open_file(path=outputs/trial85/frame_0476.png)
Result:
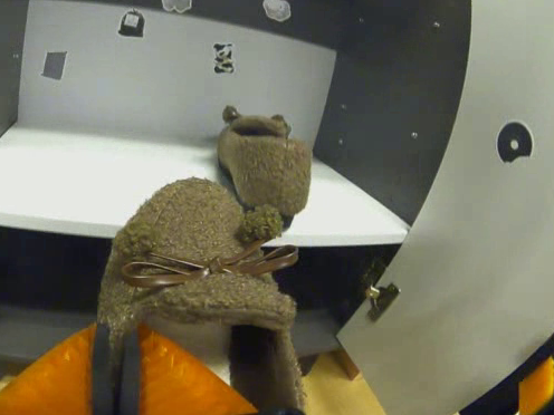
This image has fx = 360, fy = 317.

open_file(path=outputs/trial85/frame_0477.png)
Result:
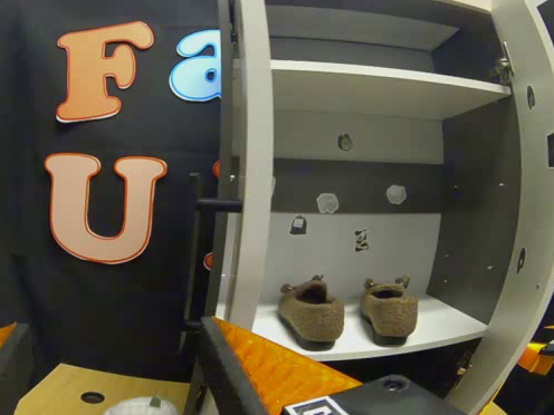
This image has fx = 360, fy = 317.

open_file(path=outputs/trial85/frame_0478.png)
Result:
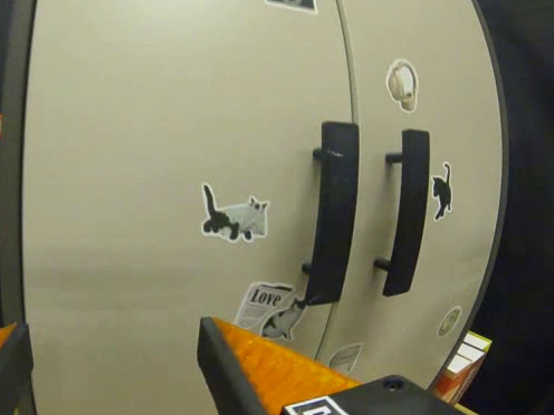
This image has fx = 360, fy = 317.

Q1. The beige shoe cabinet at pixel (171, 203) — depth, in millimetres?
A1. Looking through the camera, the beige shoe cabinet at pixel (171, 203) is about 221 millimetres away.

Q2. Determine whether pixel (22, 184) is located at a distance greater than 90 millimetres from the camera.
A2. yes

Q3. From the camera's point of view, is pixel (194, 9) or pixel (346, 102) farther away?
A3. Measured from the camera, the farther of pixel (346, 102) and pixel (194, 9) is pixel (346, 102).

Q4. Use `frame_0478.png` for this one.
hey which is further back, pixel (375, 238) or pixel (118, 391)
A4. As for pixel (375, 238) and pixel (118, 391), the farther away is pixel (375, 238).

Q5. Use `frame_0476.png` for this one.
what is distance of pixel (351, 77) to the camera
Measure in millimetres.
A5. The camera is separated from pixel (351, 77) by 527 millimetres.

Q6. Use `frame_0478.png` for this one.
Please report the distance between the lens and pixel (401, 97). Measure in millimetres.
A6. From the lens, pixel (401, 97) is about 307 millimetres away.

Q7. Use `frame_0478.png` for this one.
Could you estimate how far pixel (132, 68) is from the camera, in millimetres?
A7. The depth of pixel (132, 68) is 198 millimetres.

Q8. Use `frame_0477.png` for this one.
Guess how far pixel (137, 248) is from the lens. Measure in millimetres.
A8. The distance between the lens and pixel (137, 248) is 748 millimetres.

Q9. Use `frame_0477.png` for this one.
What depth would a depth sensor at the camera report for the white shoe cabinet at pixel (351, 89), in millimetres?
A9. The distance from the camera to the white shoe cabinet at pixel (351, 89) is 561 millimetres.

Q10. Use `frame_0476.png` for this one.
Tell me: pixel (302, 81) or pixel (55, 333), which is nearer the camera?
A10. Of pixel (55, 333) and pixel (302, 81), the one nearer the lens is pixel (55, 333).

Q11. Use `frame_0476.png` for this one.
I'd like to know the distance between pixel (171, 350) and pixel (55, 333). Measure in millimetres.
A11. In the real scene, pixel (171, 350) and pixel (55, 333) are separated by 315 millimetres, point to point.

